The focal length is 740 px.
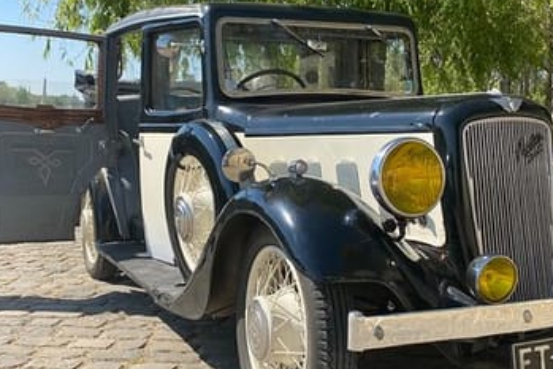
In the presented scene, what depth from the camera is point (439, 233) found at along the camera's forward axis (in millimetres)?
2941

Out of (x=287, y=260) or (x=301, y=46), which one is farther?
(x=301, y=46)

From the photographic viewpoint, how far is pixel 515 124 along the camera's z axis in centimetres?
298

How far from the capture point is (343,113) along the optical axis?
10.9 feet

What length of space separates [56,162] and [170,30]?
166 cm

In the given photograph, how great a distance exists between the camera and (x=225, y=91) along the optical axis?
161 inches

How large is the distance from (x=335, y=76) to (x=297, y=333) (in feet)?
6.45

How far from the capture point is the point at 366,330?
248cm

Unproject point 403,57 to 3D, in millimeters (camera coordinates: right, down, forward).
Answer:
(816, -816, 4727)

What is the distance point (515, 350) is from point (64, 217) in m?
3.92

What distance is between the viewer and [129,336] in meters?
4.49

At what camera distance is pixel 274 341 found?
119 inches

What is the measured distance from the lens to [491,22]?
7.57 metres

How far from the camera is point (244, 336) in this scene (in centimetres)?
324

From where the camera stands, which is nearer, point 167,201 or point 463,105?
point 463,105

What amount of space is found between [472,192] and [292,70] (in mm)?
1716

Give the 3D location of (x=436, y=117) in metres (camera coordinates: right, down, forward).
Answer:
(0.64, -0.26, 2.92)

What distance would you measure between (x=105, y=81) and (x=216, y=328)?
6.86 ft

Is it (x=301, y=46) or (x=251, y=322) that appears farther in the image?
(x=301, y=46)

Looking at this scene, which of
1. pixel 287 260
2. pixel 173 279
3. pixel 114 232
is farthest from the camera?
pixel 114 232

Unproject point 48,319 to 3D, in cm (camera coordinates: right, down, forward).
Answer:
(-146, 86, 489)

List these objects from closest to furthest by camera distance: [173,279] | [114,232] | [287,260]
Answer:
1. [287,260]
2. [173,279]
3. [114,232]

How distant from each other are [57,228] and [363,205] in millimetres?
3352
